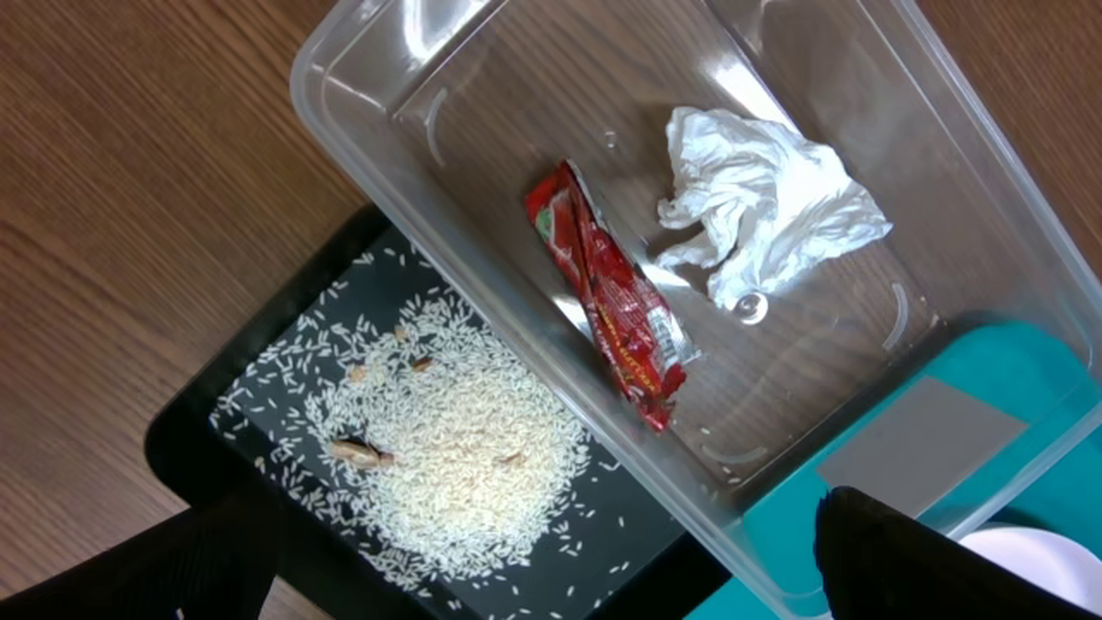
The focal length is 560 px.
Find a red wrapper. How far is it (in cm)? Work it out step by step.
Pixel: (613, 302)
Edges: (540, 182), (673, 393)
Apparent size = sqrt((673 - 540)^2 + (393 - 182)^2) = 249 px
Actual size ≈ 13.4 cm
Distance from the camera = focal length * actual size / apparent size = 560 * 13.4 / 249 = 30.1 cm
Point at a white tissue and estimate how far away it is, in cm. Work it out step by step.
Pixel: (756, 205)
Edges: (768, 293), (783, 126)
Apparent size = sqrt((783 - 768)^2 + (293 - 126)^2) = 168 px
Actual size ≈ 8.0 cm
Distance from the camera = focal length * actual size / apparent size = 560 * 8.0 / 168 = 26.7 cm
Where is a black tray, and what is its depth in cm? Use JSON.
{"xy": [190, 438], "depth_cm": 29.6}
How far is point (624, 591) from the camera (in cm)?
34.6
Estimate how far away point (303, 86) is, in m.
0.187
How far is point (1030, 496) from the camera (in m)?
0.352
